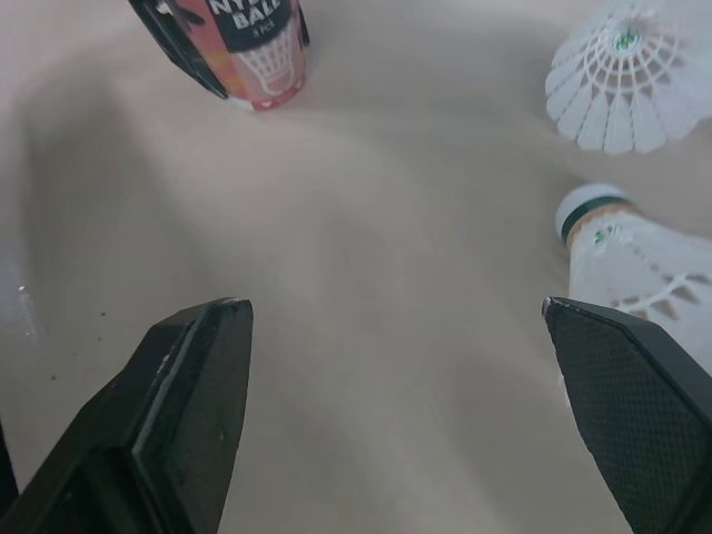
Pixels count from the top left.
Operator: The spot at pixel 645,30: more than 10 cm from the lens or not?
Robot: yes
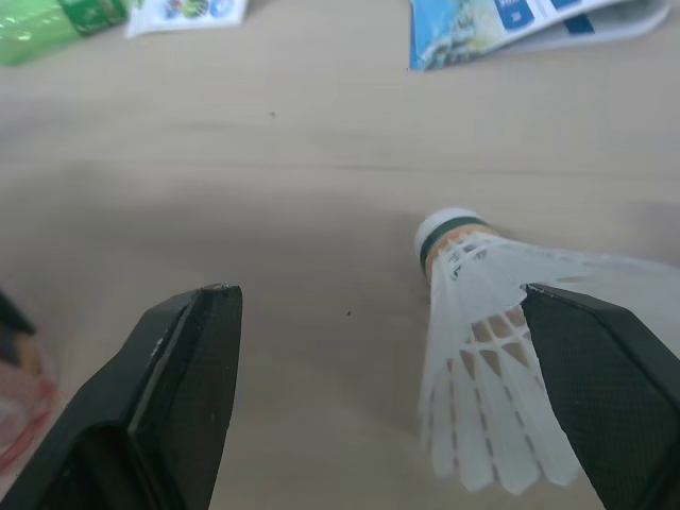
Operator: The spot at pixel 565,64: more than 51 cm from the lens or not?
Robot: no
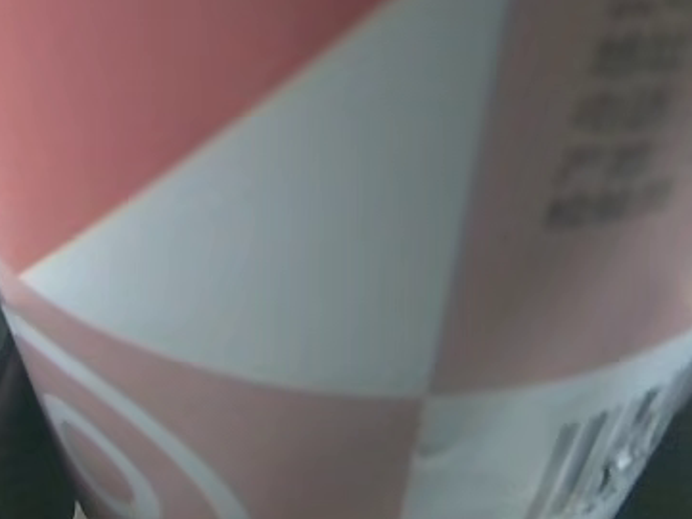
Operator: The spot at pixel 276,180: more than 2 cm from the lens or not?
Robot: yes
